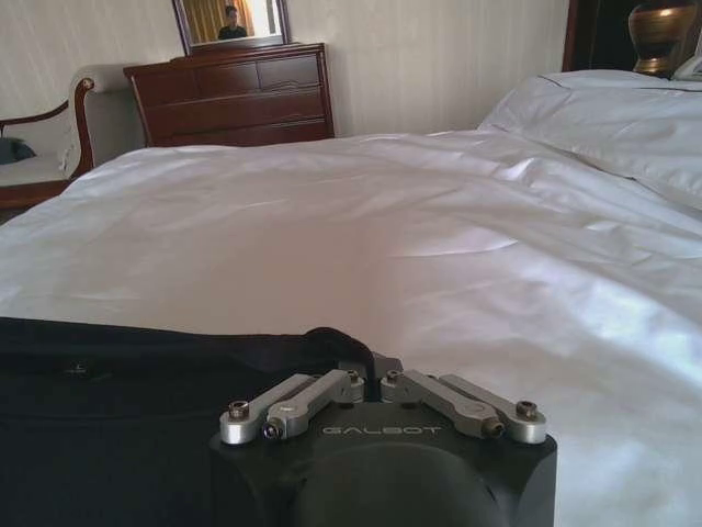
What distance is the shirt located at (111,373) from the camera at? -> The depth is 11.0 inches.
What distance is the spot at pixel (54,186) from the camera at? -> The depth is 49.7 inches.
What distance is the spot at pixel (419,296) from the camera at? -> The depth is 15.6 inches.
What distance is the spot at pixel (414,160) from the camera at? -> The depth is 35.6 inches.
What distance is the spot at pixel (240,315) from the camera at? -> The depth is 16.2 inches.
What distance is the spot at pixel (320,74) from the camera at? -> The depth is 97.4 inches.
